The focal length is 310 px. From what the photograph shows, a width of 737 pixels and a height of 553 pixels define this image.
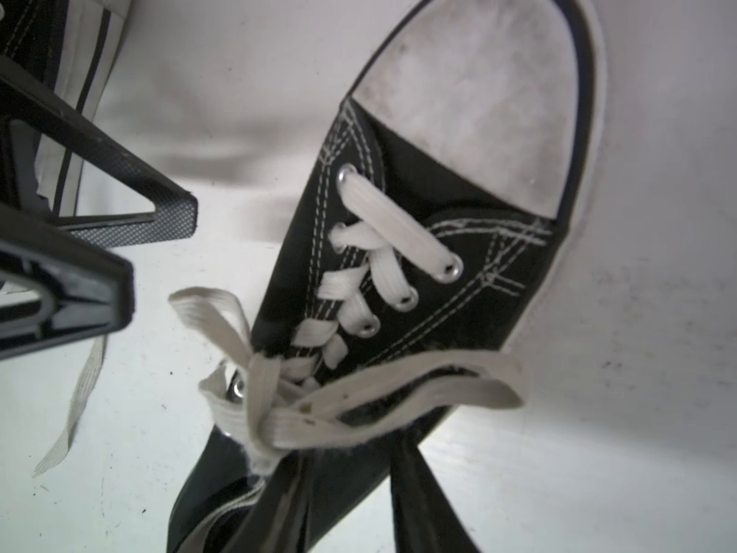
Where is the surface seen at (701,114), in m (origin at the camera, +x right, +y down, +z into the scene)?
(0.100, -0.046, 0.101)

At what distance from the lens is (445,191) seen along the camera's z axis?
88 mm

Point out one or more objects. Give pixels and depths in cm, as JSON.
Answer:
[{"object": "loose bow", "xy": [263, 411], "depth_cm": 7.8}]

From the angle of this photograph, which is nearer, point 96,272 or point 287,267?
point 96,272

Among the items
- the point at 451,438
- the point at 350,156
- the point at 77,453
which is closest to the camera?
the point at 350,156

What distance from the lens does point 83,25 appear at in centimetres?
14.5

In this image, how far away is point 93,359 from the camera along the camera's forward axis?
18.8 cm

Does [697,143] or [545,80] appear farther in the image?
[697,143]

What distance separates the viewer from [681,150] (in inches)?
4.08

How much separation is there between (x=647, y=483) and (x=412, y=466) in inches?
3.72

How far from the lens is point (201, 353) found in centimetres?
16.5

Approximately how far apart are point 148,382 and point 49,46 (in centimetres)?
17.3

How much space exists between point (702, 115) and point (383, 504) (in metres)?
0.174

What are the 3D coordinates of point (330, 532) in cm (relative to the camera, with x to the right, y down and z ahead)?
(-1.9, 11.7, 15.1)

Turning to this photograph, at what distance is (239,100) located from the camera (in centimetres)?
14.2

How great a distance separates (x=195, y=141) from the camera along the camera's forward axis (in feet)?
0.497

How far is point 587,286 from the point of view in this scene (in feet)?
0.375
